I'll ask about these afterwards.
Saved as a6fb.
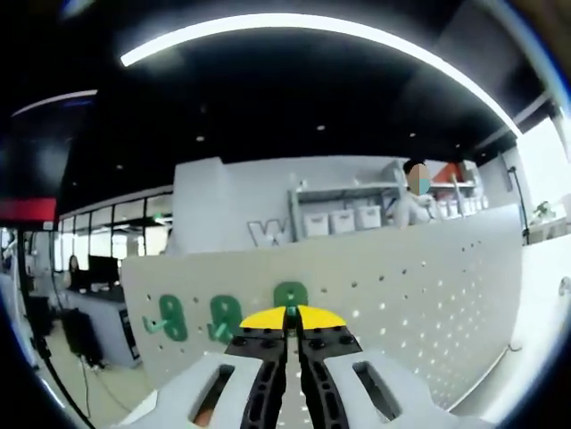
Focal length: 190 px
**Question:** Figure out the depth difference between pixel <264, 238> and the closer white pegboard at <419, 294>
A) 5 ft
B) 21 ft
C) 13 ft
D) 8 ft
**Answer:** D) 8 ft

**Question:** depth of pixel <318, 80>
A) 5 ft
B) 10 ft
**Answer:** A) 5 ft

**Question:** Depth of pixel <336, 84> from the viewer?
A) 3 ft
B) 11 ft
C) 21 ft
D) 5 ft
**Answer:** D) 5 ft

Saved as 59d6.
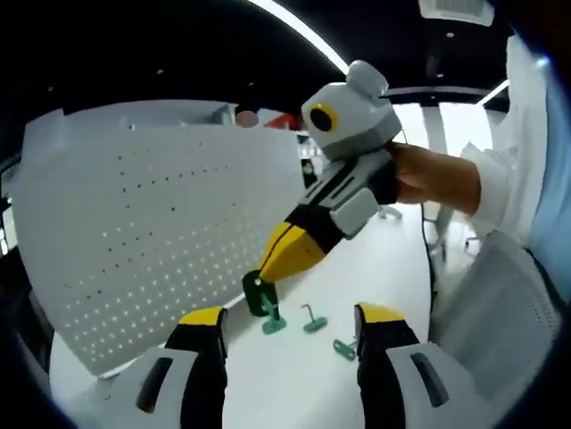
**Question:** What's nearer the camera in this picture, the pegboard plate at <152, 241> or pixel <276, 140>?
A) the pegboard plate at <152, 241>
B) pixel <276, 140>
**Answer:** A) the pegboard plate at <152, 241>

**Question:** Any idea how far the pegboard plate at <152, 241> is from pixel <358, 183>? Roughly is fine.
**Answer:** 1 ft

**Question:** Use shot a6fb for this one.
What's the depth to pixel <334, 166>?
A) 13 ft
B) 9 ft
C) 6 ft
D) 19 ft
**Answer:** B) 9 ft

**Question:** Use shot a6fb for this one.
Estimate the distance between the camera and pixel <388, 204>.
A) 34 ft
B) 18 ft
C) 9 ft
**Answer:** C) 9 ft

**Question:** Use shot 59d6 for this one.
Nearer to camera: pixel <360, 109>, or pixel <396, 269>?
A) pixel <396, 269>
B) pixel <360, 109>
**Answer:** B) pixel <360, 109>

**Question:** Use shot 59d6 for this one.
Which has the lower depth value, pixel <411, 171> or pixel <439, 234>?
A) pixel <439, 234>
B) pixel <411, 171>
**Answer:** B) pixel <411, 171>

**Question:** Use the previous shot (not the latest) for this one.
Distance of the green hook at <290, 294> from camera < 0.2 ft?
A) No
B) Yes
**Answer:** A) No

